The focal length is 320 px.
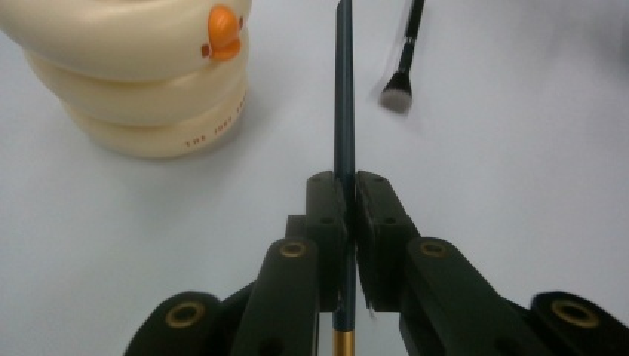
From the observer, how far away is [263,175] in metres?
0.202

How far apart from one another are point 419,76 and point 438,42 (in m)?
0.054

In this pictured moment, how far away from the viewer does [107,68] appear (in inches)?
4.79

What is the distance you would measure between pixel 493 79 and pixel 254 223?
25.3 cm

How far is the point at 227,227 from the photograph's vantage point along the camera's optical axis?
183 millimetres

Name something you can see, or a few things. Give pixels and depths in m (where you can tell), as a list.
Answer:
- thin dark pencil-like brush (343, 89)
- cream ringed holder (141, 82): 0.135 m

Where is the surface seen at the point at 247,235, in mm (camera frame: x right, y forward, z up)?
(-39, 184, -33)

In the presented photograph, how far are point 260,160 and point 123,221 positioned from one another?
83 millimetres

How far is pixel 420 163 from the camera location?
233mm

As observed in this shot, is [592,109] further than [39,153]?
Yes

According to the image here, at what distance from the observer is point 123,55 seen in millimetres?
118

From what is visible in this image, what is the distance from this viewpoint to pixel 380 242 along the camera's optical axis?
0.076m

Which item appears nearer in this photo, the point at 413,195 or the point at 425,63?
the point at 413,195

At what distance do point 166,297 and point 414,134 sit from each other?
19.5 centimetres

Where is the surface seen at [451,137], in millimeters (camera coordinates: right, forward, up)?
(107, 251, 32)

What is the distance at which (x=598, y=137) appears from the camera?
290 mm

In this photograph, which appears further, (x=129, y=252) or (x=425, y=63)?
(x=425, y=63)

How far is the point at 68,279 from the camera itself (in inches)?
6.14
